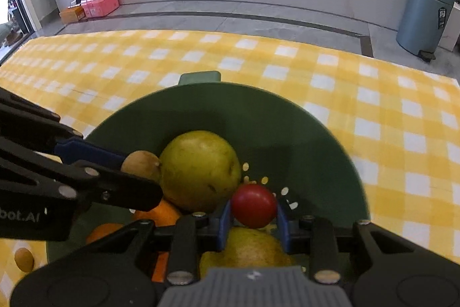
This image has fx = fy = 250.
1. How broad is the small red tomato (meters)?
0.027 meters
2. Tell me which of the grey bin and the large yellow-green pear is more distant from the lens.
the grey bin
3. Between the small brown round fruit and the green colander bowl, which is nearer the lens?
the small brown round fruit
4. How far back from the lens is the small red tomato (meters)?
0.138 meters
